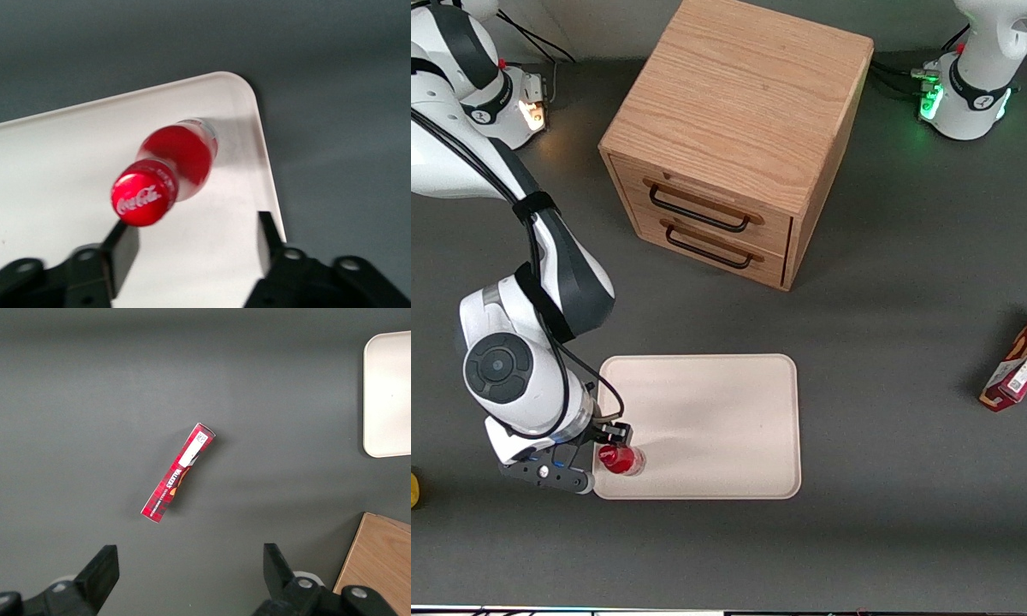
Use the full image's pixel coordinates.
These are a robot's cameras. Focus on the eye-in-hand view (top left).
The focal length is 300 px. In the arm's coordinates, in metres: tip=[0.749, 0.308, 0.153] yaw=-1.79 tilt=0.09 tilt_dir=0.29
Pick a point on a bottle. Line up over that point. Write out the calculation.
Bottle: at (170, 163)
Where the gripper would land: (210, 165)
Offset right in the picture ≈ -0.009 m
Offset up in the picture ≈ 0.033 m
Picture right, in the arm's axes = (cos(yaw), sin(yaw)) = (cos(-1.79), sin(-1.79)) = (-0.217, -0.976)
Picture up, in the arm's axes = (-sin(yaw), cos(yaw)) = (0.976, -0.217)
Move = offset right * picture right + offset up * picture up = -0.009 * (-0.217, -0.976) + 0.033 * (0.976, -0.217) = (0.034, 0.002) m
New position = tip + move = (0.749, 0.308) + (0.034, 0.002) = (0.783, 0.310) m
Distance to move = sqrt(0.034^2 + 0.002^2) = 0.034 m
Lined up before moving (within 0.02 m)? 0.034 >= 0.02, so no
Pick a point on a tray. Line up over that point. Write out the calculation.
Tray: at (37, 168)
Where the gripper would land: (210, 165)
Offset right in the picture ≈ -0.184 m
Offset up in the picture ≈ -0.001 m
Picture right, in the arm's axes = (cos(yaw), sin(yaw)) = (cos(-1.79), sin(-1.79)) = (-0.217, -0.976)
Picture up, in the arm's axes = (-sin(yaw), cos(yaw)) = (0.976, -0.217)
Move = offset right * picture right + offset up * picture up = -0.184 * (-0.217, -0.976) + (-0.001) * (0.976, -0.217) = (0.039, 0.180) m
New position = tip + move = (0.749, 0.308) + (0.039, 0.180) = (0.788, 0.488) m
Distance to move = sqrt(0.039^2 + 0.180^2) = 0.184 m
Lined up before moving (within 0.02 m)? 0.184 >= 0.02, so no
